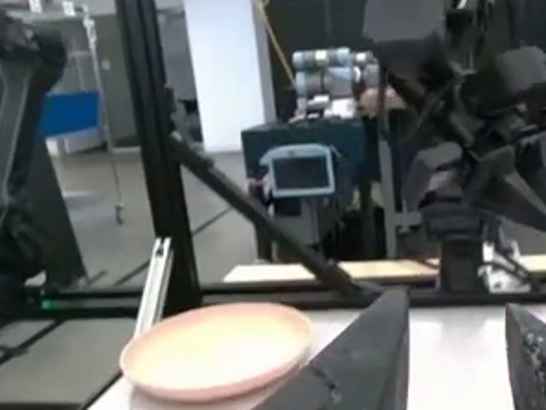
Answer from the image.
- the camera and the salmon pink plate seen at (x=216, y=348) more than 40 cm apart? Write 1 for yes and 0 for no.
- 1
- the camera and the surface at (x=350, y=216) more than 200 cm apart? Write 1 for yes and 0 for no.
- 1
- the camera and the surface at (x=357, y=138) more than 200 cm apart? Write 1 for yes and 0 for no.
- 1
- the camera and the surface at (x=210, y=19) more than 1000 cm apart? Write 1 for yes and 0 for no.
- 0
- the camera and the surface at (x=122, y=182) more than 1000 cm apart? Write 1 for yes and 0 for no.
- 0
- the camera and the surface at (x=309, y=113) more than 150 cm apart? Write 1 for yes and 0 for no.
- 1
